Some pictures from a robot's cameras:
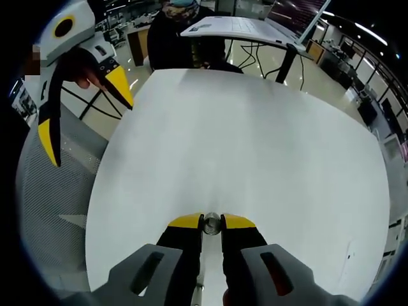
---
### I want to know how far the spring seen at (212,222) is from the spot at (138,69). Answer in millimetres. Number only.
2490

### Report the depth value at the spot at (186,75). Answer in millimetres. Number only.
317

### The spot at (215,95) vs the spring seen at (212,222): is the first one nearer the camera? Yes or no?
No.

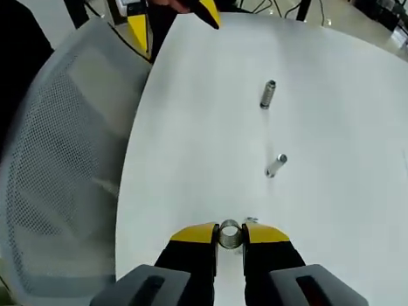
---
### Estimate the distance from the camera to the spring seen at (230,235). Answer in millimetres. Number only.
113

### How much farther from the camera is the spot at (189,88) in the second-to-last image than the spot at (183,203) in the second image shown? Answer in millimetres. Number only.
44

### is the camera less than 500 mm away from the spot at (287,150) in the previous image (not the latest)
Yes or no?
Yes.

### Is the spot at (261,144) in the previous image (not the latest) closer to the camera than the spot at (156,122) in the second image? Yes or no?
Yes.

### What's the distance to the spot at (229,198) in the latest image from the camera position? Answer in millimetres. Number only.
243

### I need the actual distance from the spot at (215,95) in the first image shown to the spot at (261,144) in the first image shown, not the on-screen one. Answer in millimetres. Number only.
147

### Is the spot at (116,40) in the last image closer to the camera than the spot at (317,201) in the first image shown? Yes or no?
No.

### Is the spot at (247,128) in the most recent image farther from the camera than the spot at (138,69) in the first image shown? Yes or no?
No.

